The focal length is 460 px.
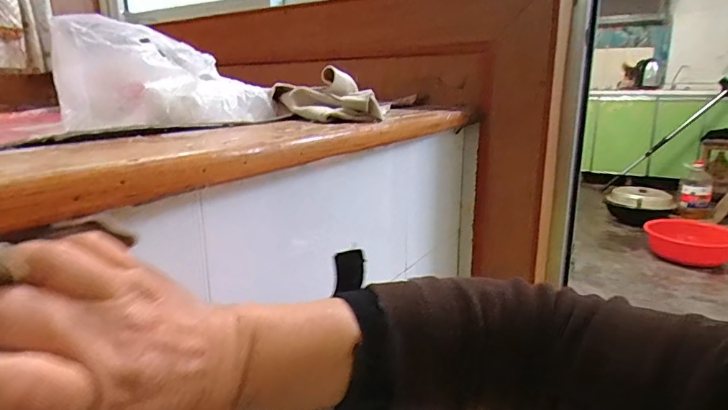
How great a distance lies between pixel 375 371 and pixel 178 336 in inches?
4.16

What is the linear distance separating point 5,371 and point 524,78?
64.4cm

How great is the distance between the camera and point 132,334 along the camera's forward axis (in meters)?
0.189

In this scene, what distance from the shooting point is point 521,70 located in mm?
634

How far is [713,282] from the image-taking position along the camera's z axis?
6.898ft

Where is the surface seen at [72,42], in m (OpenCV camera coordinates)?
(-0.250, -0.140, 0.397)

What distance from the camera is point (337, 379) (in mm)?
246

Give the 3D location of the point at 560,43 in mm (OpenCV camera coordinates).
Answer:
(384, -315, 904)

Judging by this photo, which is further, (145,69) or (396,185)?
(396,185)

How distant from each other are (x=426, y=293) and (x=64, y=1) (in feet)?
4.930

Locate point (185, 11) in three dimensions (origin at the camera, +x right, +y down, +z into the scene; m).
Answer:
(-0.453, -0.489, 1.173)

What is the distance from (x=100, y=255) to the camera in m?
0.192

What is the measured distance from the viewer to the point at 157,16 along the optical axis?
1.208m

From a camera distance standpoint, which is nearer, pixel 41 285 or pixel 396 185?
pixel 41 285

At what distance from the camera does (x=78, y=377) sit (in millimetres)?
165

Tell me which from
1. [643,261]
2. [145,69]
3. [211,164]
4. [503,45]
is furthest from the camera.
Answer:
[643,261]

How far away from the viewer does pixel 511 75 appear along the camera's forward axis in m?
0.649

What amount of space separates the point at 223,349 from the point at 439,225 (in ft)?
1.777

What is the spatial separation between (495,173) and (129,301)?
61.2 centimetres

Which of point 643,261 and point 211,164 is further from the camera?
point 643,261

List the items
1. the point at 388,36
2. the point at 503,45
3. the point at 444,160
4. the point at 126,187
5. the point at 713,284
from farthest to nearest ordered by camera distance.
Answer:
1. the point at 713,284
2. the point at 388,36
3. the point at 444,160
4. the point at 503,45
5. the point at 126,187

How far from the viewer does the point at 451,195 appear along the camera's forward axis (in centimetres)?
72.0

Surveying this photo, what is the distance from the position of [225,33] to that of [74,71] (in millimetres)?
467
